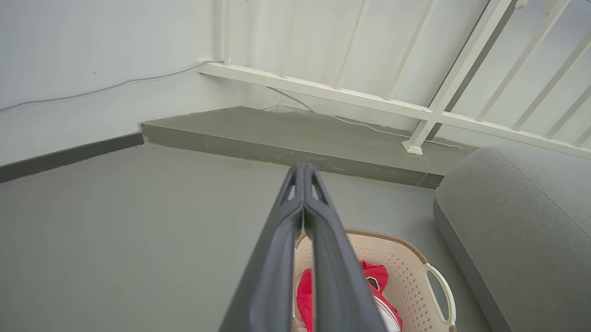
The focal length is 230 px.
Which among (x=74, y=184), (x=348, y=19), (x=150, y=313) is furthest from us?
(x=348, y=19)

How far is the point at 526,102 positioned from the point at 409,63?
1.806 feet

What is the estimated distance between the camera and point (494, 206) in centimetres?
49.0

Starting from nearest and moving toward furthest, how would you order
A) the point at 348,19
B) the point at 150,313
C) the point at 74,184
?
the point at 150,313, the point at 74,184, the point at 348,19

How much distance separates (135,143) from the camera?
2.331ft

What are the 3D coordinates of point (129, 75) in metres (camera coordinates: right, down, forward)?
(-0.445, -0.244, 0.586)

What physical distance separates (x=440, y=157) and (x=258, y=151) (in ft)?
2.453

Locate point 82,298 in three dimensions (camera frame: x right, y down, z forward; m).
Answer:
(-0.388, 0.243, 0.396)

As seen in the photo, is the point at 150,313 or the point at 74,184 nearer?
the point at 150,313

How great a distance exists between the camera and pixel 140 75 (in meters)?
0.606

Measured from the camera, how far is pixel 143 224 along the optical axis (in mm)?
530

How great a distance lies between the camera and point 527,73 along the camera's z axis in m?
0.774

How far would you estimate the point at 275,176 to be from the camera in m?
0.743

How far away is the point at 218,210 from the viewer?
604 millimetres

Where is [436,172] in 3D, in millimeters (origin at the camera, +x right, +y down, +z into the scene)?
(523, 23, 841)

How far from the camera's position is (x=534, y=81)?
2.592ft

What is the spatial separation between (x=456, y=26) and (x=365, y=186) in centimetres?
70.2

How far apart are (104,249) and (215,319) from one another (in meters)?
0.281

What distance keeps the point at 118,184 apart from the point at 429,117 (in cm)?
102.0

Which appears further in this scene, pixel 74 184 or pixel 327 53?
pixel 327 53

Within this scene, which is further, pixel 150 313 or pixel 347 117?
pixel 347 117

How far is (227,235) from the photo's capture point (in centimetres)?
55.9

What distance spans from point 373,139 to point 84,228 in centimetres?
93.9
